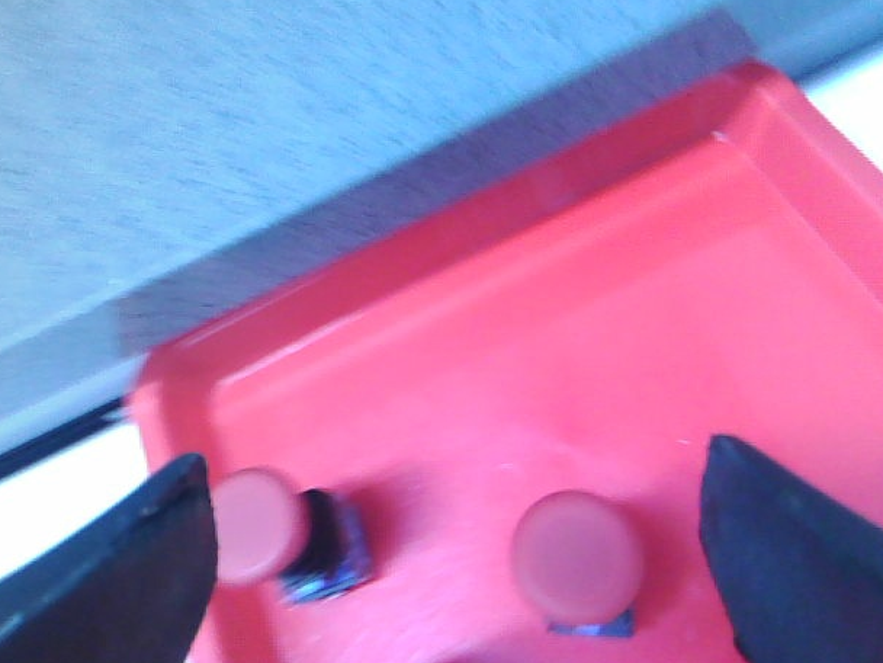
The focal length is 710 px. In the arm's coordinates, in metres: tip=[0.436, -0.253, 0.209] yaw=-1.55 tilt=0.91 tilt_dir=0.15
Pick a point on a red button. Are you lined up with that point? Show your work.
Red button: pixel (578, 560)
Spot straight below the gripper: (533, 604)
Error right in the picture ≈ 0.014 m
Error up in the picture ≈ 0.011 m
Picture right, in the arm's axes = (cos(yaw), sin(yaw)) = (cos(-1.55), sin(-1.55)) = (0.021, -1.000)
Picture up, in the arm's axes = (-sin(yaw), cos(yaw)) = (1.000, 0.021)
Move = error right * picture right + error up * picture up = 0.014 * (0.021, -1.000) + 0.011 * (1.000, 0.021) = (0.011, -0.014) m
New position = tip + move = (0.436, -0.253) + (0.011, -0.014) = (0.447, -0.267) m
Distance to move = sqrt(0.011^2 + (-0.014)^2) = 0.018 m
Lined up (within 0.02 m)? 0.018 < 0.02, so yes
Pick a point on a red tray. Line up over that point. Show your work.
Red tray: pixel (697, 274)
Spot straight below the gripper: (533, 604)
Error right in the picture ≈ 0.077 m
Error up in the picture ≈ 0.142 m
Picture right, in the arm's axes = (cos(yaw), sin(yaw)) = (cos(-1.55), sin(-1.55)) = (0.021, -1.000)
Picture up, in the arm's axes = (-sin(yaw), cos(yaw)) = (1.000, 0.021)
Move = error right * picture right + error up * picture up = 0.077 * (0.021, -1.000) + 0.142 * (1.000, 0.021) = (0.144, -0.074) m
New position = tip + move = (0.436, -0.253) + (0.144, -0.074) = (0.580, -0.327) m
Distance to move = sqrt(0.144^2 + (-0.074)^2) = 0.162 m
Already lined up (within 0.02 m)? 0.162 >= 0.02, so no
